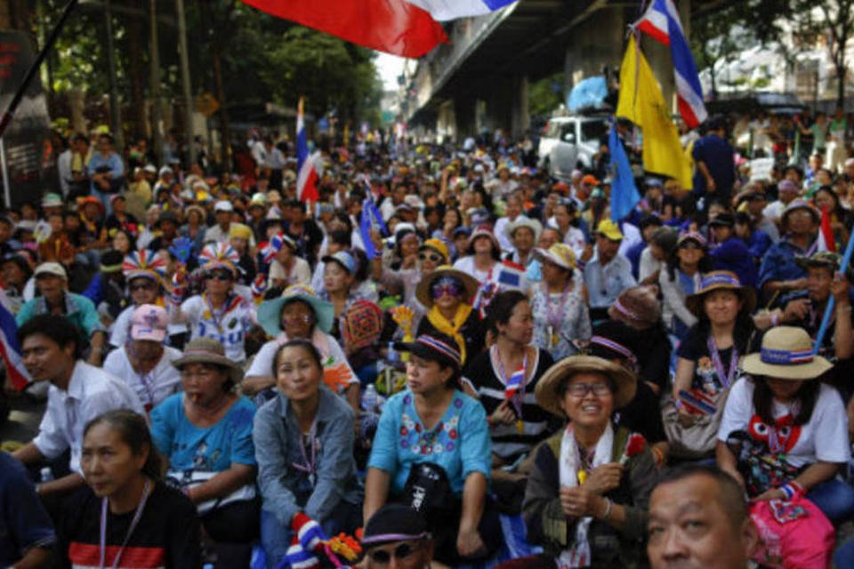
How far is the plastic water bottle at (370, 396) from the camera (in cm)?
578.1
